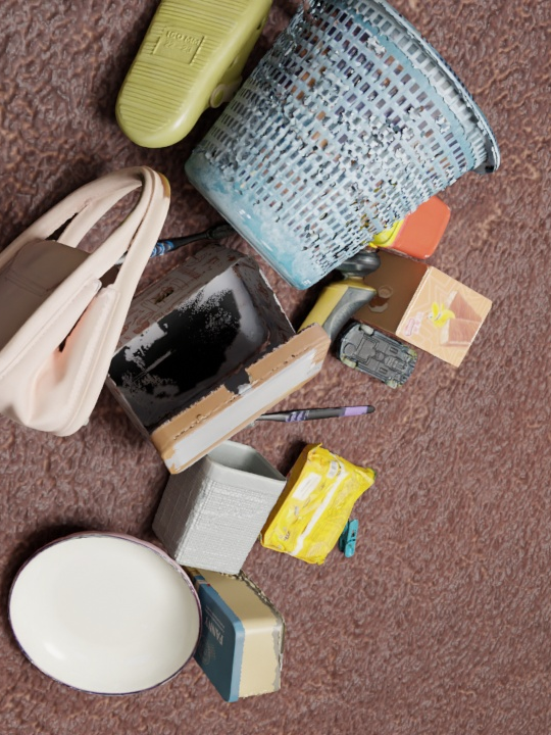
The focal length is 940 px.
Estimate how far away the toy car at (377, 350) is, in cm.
100.6
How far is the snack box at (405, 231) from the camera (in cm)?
93.1
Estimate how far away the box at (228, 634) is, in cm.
93.8
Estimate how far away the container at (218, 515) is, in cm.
94.7
